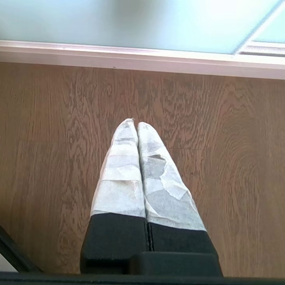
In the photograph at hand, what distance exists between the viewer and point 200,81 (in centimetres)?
78.6

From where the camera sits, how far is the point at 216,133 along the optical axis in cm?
76.4

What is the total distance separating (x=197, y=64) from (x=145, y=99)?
0.18 metres

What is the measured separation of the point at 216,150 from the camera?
75.5cm

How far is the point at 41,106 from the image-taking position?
27.70 inches

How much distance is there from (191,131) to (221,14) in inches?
12.10

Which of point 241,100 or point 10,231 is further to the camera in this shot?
point 241,100

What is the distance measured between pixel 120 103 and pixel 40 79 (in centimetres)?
24.6

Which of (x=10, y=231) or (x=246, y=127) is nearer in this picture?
(x=10, y=231)

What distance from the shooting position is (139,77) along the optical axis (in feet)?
2.50

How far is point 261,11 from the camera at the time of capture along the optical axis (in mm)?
563

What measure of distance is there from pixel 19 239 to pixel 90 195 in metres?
0.22

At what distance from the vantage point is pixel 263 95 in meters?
0.81

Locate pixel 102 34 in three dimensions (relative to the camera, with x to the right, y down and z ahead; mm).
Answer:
(-100, -269, 623)

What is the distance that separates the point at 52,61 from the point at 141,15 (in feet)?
1.00

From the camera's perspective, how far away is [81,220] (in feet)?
2.18

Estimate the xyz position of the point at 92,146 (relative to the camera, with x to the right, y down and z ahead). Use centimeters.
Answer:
(-14.1, 1.2, 70.4)

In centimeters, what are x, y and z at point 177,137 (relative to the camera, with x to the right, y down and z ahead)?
(9.8, -1.5, 74.4)

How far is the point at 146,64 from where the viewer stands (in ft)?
2.45

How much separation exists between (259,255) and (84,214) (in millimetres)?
488
